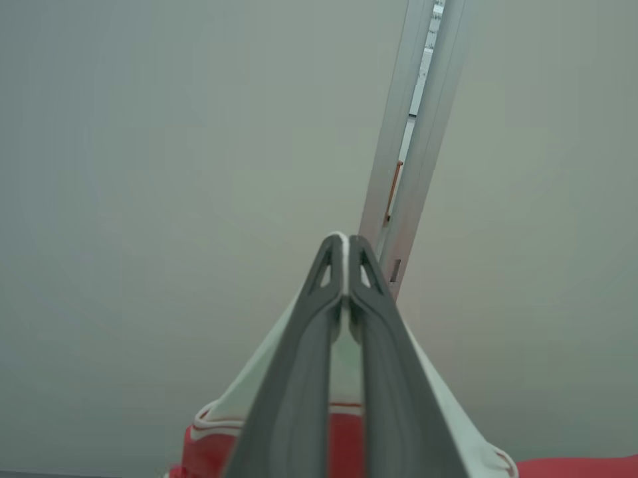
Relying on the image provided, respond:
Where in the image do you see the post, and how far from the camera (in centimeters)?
[419, 132], 37.9 centimeters

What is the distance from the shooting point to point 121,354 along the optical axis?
44.7 centimetres

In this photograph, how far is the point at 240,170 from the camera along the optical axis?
1.253ft

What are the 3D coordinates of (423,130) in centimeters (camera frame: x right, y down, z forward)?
(12.6, -13.1, 37.9)

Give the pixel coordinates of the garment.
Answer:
(243, 396)

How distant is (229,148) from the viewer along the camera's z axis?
1.224 feet

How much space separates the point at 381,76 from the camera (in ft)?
1.176

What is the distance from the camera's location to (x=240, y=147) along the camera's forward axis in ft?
1.225

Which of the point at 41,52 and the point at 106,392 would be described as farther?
the point at 106,392

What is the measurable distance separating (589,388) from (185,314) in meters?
0.674

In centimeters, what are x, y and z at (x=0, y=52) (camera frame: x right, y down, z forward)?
(-33.2, -19.5, 32.5)

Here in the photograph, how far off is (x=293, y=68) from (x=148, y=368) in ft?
1.426

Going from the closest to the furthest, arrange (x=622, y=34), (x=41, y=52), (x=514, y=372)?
1. (x=41, y=52)
2. (x=622, y=34)
3. (x=514, y=372)

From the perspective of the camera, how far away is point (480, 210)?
417mm

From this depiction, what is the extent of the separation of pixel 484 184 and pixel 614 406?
526mm

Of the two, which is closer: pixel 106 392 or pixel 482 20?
pixel 482 20

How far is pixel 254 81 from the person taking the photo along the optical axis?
35.2 centimetres

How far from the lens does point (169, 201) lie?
38.7cm

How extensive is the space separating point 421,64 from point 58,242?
476 mm
